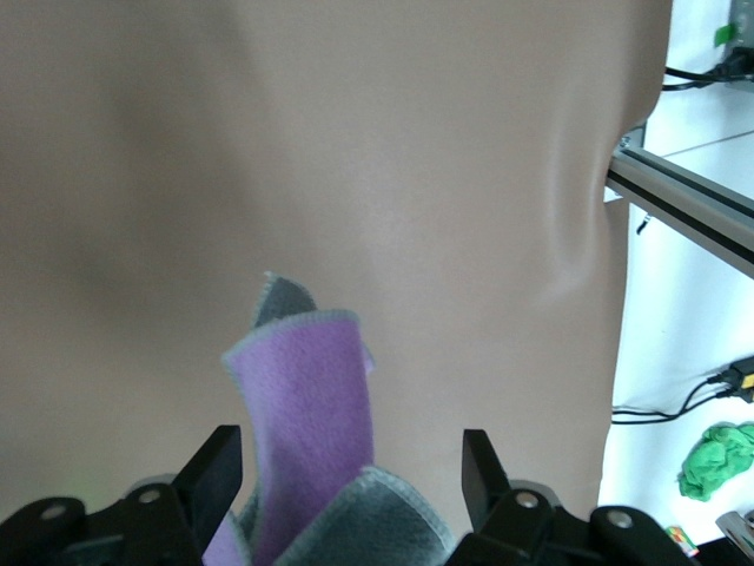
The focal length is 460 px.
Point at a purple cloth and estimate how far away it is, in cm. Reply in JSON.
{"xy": [297, 370], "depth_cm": 20.3}
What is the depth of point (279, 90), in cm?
41.2
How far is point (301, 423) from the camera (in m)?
0.197
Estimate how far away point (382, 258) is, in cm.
53.2
